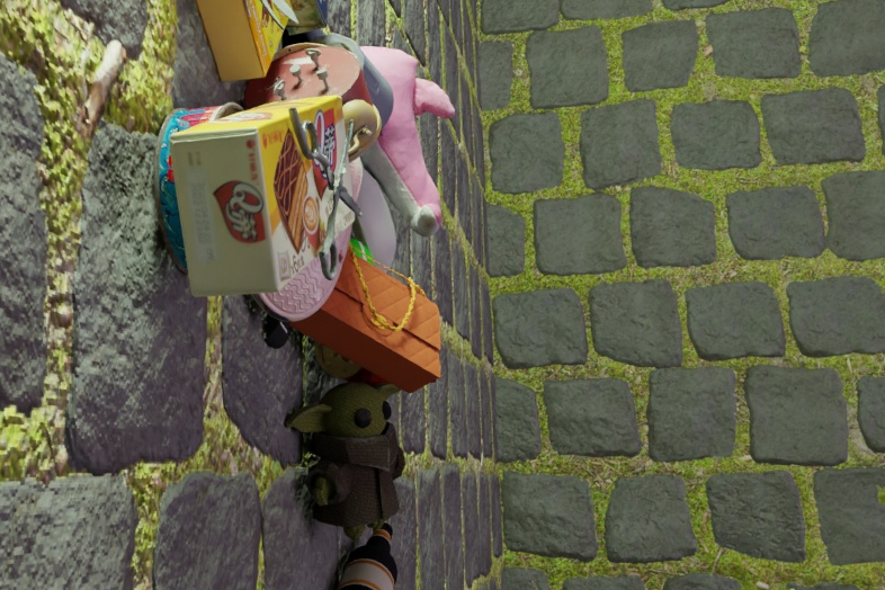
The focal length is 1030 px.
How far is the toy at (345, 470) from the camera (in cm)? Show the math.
Edges: (351, 380), (352, 539)
Actual span ~ 16.1 cm
Span in the image = sqrt((352 - 351)**2 + (539 - 380)**2) = 159 px
Distance = focal length * actual span / span in the image = 1030 * 16.1 / 159 = 104.3 cm
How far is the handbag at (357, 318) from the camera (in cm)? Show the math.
Edges: (320, 308), (440, 376)
Actual span ~ 14.0 cm
Span in the image = sqrt((440 - 320)**2 + (376 - 308)**2) = 138 px
Distance = focal length * actual span / span in the image = 1030 * 14.0 / 138 = 104.5 cm
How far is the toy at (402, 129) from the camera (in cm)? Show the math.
Edges: (411, 55), (413, 231)
Actual span ~ 20.7 cm
Span in the image = sqrt((413 - 411)**2 + (231 - 55)**2) = 176 px
Distance = focal length * actual span / span in the image = 1030 * 20.7 / 176 = 121.1 cm
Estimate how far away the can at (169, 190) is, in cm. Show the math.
Edges: (233, 102), (177, 266)
Actual span ~ 13.3 cm
Span in the image = sqrt((233 - 177)**2 + (266 - 102)**2) = 173 px
Distance = focal length * actual span / span in the image = 1030 * 13.3 / 173 = 79.2 cm
